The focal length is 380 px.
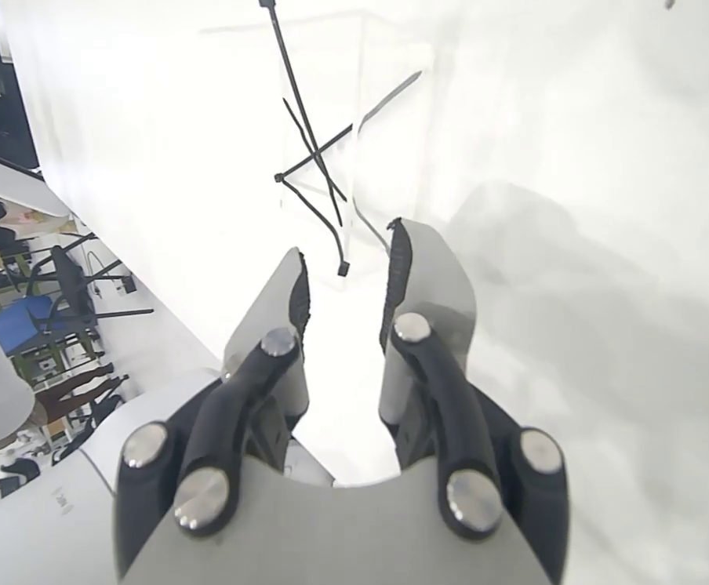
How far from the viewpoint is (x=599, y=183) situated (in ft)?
0.349

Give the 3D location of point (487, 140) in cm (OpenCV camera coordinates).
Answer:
(4.8, -5.5, 12.2)

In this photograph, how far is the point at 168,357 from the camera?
296.8 cm

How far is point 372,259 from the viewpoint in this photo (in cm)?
17.5

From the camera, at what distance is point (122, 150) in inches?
13.44

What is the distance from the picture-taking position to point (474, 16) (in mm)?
109

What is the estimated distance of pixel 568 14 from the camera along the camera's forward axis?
3.73 inches

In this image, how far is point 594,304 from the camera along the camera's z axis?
0.393ft

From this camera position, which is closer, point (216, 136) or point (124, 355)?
point (216, 136)

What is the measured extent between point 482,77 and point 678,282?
87mm

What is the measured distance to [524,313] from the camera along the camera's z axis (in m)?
0.137

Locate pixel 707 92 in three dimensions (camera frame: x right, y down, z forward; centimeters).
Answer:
(8.9, -5.0, 8.5)

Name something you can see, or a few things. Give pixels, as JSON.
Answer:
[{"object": "low clear box", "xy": [392, 56]}]

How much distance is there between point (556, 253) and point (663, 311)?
0.033 meters

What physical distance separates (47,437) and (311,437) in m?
5.672

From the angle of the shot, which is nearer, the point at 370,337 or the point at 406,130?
the point at 406,130

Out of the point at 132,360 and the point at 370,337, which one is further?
the point at 132,360

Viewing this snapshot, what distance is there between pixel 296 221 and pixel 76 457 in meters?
0.522
